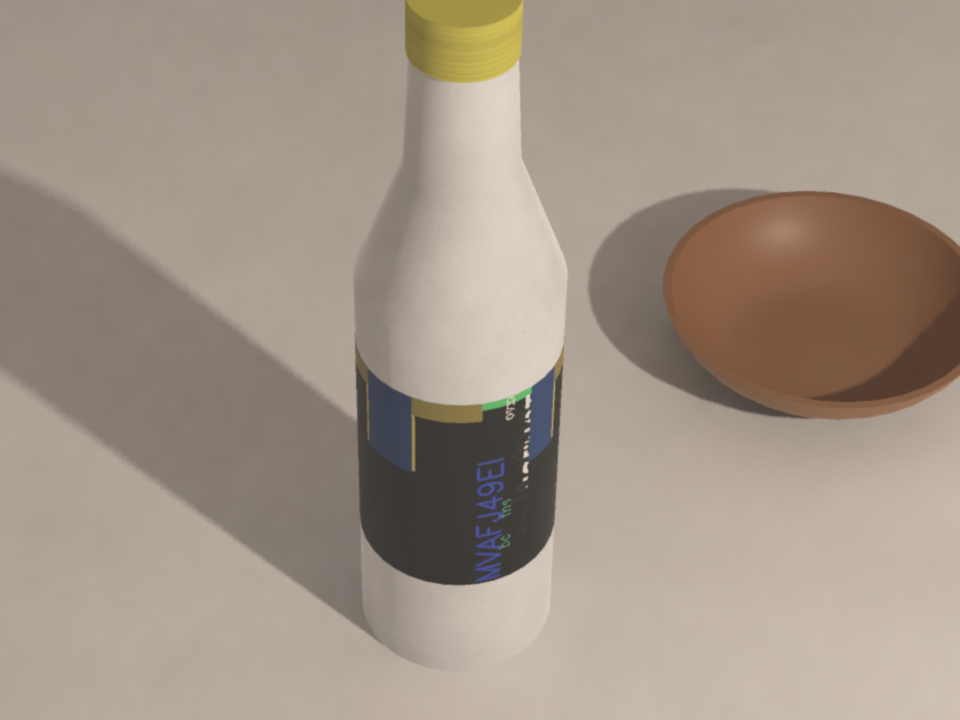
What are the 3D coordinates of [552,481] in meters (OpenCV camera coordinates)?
(0.022, 0.036, 0.699)

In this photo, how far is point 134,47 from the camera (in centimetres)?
96.8

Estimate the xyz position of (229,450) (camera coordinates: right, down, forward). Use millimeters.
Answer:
(-85, 31, 798)

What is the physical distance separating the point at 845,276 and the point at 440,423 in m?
0.254

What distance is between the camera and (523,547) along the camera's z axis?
2.301ft

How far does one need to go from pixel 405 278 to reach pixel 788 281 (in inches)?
10.32

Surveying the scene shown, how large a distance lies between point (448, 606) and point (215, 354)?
0.168m

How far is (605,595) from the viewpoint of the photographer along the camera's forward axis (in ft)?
2.470

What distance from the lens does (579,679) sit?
2.386 feet

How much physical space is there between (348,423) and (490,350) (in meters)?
0.178

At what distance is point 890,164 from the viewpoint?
91.8cm

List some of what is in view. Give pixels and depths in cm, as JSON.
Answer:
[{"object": "bowl", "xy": [819, 303], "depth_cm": 85.2}]

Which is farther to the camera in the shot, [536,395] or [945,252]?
[945,252]

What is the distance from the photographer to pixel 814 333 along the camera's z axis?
0.840 meters

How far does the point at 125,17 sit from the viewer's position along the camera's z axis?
3.226 ft

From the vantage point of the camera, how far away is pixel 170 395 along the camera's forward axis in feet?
2.681

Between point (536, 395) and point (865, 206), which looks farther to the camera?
point (865, 206)

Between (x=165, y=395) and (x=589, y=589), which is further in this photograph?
(x=165, y=395)
